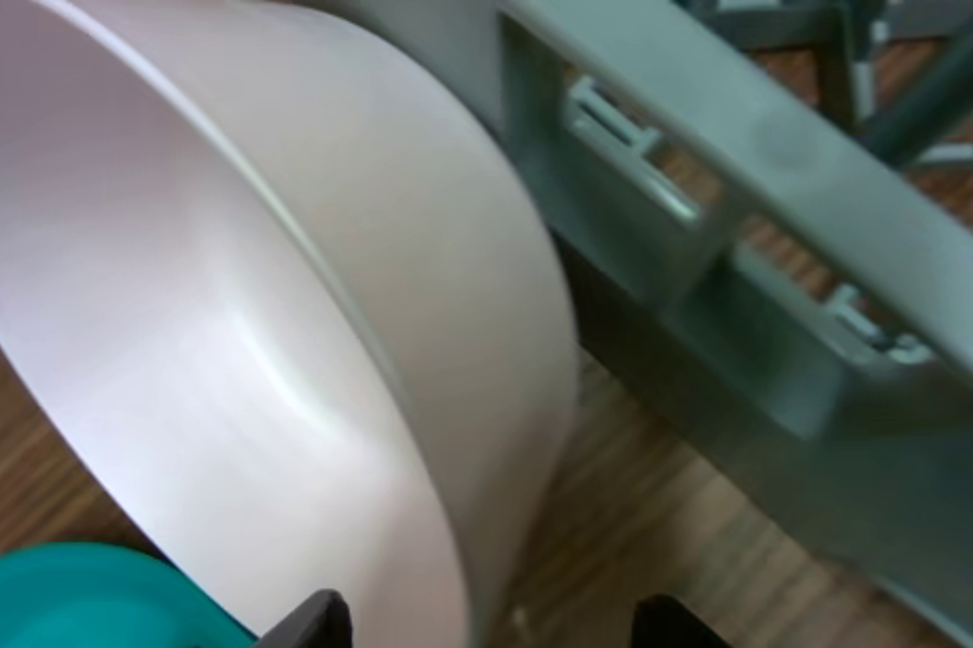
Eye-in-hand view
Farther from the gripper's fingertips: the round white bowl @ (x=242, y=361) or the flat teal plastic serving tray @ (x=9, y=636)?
The flat teal plastic serving tray.
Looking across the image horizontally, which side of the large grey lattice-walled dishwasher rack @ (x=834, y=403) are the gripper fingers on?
Left.
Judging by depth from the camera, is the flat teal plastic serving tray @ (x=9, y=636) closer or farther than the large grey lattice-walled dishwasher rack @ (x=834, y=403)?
Farther.
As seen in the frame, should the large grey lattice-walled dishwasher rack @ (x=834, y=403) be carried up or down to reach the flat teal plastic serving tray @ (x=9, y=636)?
Down.
